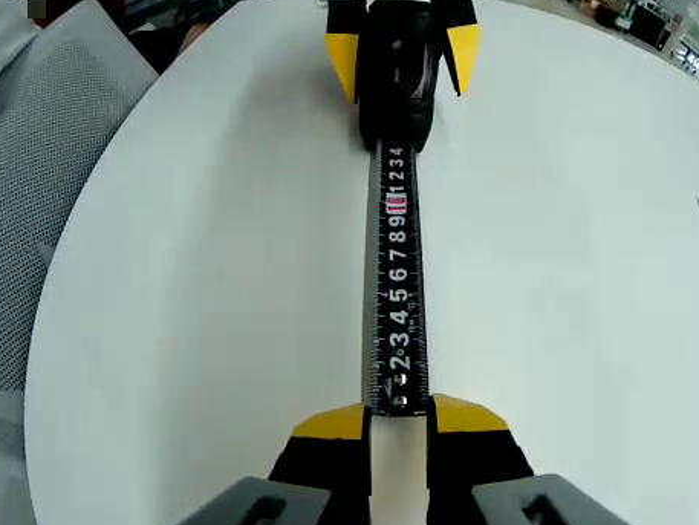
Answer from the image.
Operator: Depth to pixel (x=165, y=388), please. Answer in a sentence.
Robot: The camera sees pixel (x=165, y=388) at a depth of 0.144 meters.
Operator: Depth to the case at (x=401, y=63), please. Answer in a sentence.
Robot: The camera sees the case at (x=401, y=63) at a depth of 0.150 meters.
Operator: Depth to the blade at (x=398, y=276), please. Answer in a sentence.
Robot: The camera sees the blade at (x=398, y=276) at a depth of 0.140 meters.
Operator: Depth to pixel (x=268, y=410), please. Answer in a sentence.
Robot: The camera sees pixel (x=268, y=410) at a depth of 0.137 meters.
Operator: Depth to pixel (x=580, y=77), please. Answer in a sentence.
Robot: The camera sees pixel (x=580, y=77) at a depth of 0.253 meters.
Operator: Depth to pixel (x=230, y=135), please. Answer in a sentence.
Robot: The camera sees pixel (x=230, y=135) at a depth of 0.223 meters.
